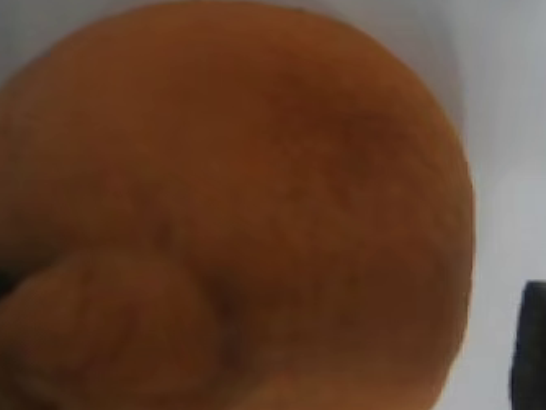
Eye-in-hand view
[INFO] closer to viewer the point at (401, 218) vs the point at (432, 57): the point at (401, 218)
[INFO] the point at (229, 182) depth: 0.113 m
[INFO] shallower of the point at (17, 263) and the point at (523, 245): the point at (17, 263)
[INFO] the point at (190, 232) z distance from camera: 0.109 m
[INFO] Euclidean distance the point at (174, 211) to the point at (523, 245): 0.074 m
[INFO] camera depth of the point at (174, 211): 0.110 m
